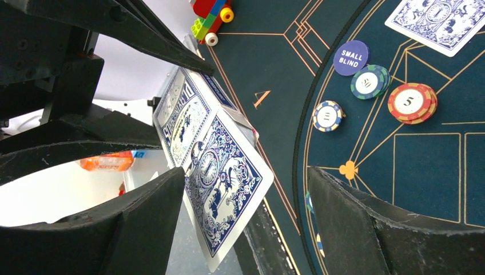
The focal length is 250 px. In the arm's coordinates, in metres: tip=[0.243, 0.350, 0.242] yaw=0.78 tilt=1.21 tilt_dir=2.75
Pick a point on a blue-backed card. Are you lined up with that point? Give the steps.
Blue-backed card: pixel (441, 23)
Going straight down, the gripper lands at: (243, 184)
Error right in the image ≈ 0.090 m
Error up in the image ≈ 0.174 m
Image right, in the arm's axes = (cos(yaw), sin(yaw)) = (cos(0.78), sin(0.78)) = (0.711, 0.703)
Image up, in the arm's axes = (-sin(yaw), cos(yaw)) = (-0.703, 0.711)
Move = error right * image right + error up * image up = 0.090 * (0.711, 0.703) + 0.174 * (-0.703, 0.711) = (-0.058, 0.187) m
New position = tip + move = (0.243, 0.350) + (-0.058, 0.187) = (0.185, 0.537) m
Distance to move = sqrt((-0.058)^2 + 0.187^2) = 0.196 m
Lined up (within 0.02 m)? 0.196 >= 0.02, so no
